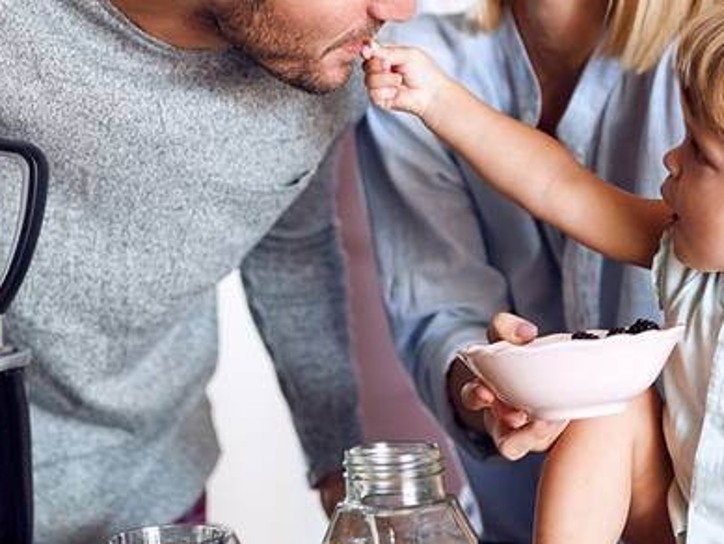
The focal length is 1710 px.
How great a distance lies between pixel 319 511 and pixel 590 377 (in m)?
2.18

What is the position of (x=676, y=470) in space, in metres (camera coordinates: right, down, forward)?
(0.23, 0.14, 1.28)

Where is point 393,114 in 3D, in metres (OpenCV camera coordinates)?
(0.03, -0.16, 1.71)

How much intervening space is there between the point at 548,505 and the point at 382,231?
1.88ft

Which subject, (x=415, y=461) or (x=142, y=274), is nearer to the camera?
(x=415, y=461)

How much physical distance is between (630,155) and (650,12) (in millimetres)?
132

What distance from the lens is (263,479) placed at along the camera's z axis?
3174 millimetres

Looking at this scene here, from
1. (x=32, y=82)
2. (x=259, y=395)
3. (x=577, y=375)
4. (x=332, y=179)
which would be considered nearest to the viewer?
(x=577, y=375)

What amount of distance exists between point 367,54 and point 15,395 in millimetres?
460

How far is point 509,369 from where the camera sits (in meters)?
1.11

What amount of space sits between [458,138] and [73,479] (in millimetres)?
543

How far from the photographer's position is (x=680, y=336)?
116cm

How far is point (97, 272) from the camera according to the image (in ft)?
5.29

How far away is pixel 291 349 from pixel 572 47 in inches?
19.2

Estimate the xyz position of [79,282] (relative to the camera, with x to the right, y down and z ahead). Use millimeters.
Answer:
(-268, 10, 1608)

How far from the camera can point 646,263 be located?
1.44m

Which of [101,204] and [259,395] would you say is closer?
[101,204]

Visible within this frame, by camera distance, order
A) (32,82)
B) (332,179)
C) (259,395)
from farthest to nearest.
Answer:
(259,395) > (332,179) > (32,82)

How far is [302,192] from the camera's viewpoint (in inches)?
72.5

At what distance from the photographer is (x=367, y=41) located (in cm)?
152

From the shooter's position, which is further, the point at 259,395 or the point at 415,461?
the point at 259,395

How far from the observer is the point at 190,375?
1.81 m

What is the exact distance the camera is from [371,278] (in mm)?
3441
